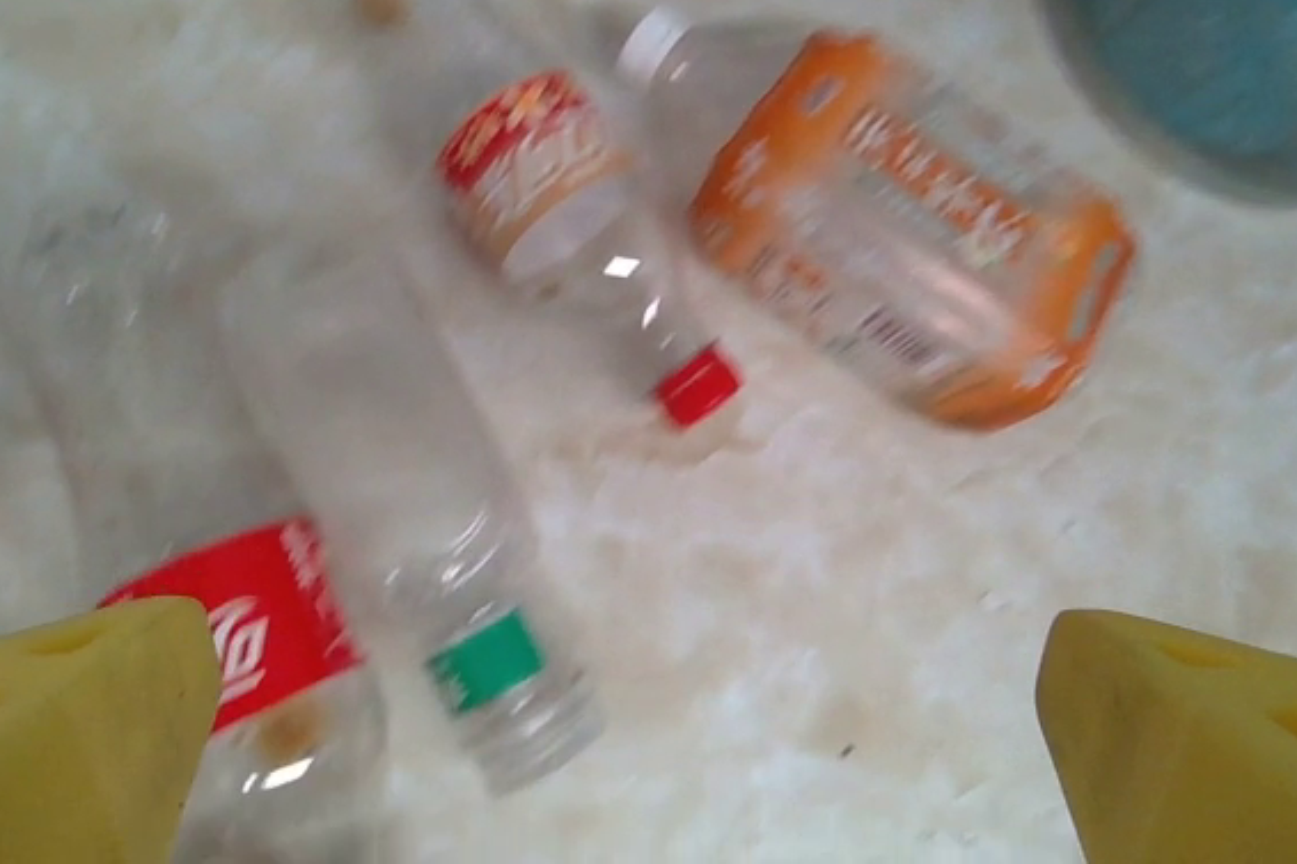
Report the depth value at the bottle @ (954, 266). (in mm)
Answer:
298 mm
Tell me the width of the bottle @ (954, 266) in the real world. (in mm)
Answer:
102 mm
